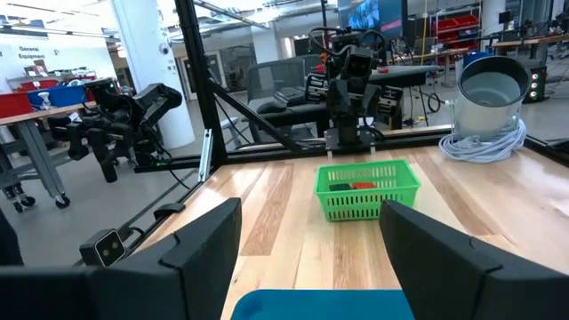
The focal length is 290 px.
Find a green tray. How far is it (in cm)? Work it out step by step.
Location: (352, 204)
Opposite edges: (317, 195), (419, 186)
Apparent span = sqrt((419 - 317)**2 + (195 - 186)**2) = 102 px
Real span ~ 14.3 cm
Depth = focal length * real span / apparent span = 290 * 14.3 / 102 = 40.7 cm
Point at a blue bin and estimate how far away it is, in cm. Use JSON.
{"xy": [66, 96], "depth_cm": 303.6}
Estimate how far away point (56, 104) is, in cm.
302.5
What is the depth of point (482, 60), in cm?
54.6
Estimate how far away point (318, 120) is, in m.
1.131
